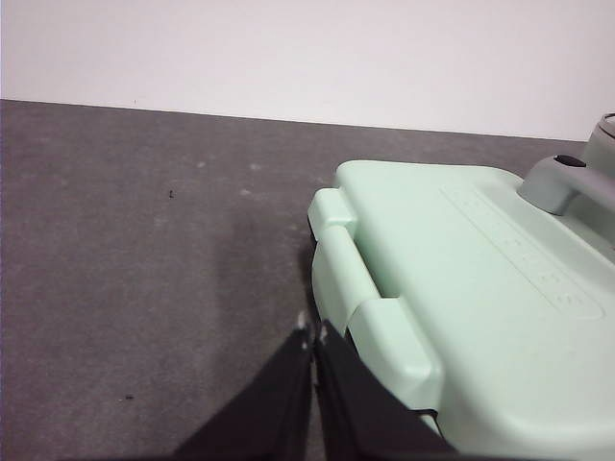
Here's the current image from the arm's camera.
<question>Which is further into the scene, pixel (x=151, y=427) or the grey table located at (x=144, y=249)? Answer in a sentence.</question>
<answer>The grey table located at (x=144, y=249) lies farther out.</answer>
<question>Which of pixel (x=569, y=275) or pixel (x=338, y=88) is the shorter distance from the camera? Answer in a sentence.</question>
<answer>Pixel (x=569, y=275) sits closer.</answer>
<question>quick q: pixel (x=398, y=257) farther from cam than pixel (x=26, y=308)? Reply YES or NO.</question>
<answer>NO</answer>
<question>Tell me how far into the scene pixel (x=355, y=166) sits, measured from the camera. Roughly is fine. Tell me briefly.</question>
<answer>About 34 cm.</answer>
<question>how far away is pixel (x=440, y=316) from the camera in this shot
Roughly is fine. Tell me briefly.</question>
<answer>20 cm.</answer>
